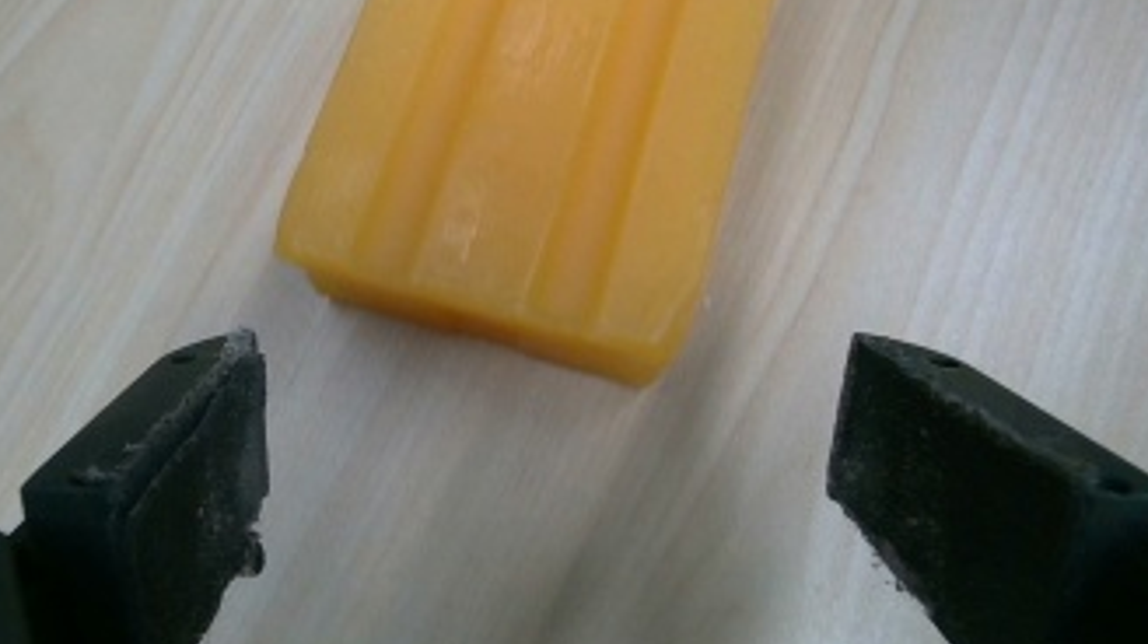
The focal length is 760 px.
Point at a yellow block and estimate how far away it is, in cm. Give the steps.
Position in the image: (505, 197)
Edge pixels: (350, 43), (733, 152)
Size in pixels = √((733 - 350)² + (152 - 43)²) = 398 px
Actual size ≈ 6.8 cm
Distance = focal length · actual size / size in pixels = 760 · 6.8 / 398 = 13.0 cm
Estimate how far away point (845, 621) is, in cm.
13.2
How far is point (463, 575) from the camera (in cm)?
14.0
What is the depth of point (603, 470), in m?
0.143
